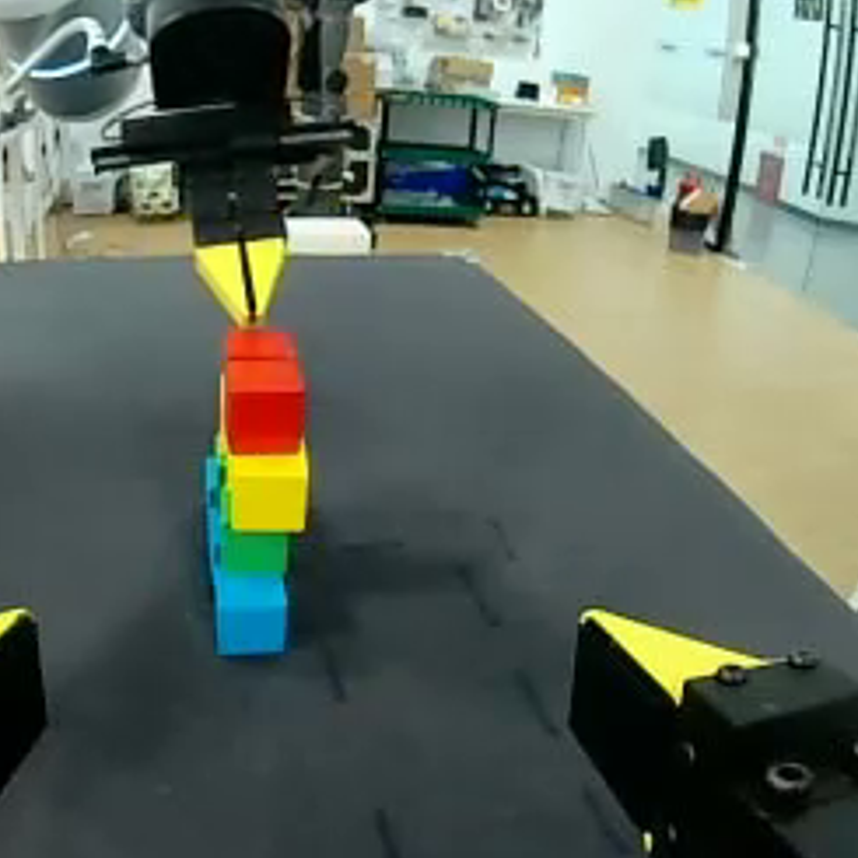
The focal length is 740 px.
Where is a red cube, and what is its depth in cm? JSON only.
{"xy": [260, 386], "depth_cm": 29.7}
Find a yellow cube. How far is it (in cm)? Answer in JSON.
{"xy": [267, 485], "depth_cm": 29.4}
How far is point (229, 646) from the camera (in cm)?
31.1
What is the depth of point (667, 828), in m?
0.067
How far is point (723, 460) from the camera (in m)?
1.962
